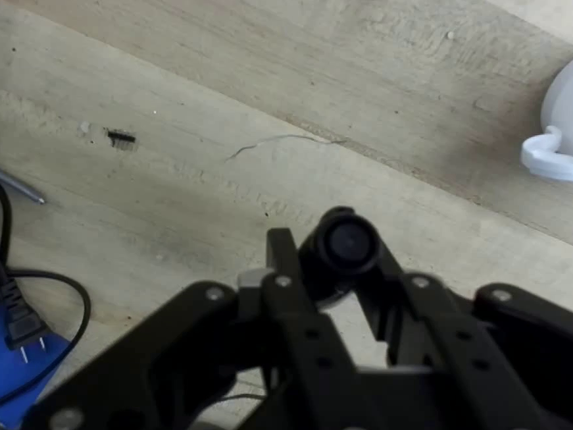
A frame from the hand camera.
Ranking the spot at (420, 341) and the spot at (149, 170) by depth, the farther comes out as the spot at (149, 170).
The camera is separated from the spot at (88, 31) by 0.238 m.
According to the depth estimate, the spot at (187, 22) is 0.239 m from the camera.
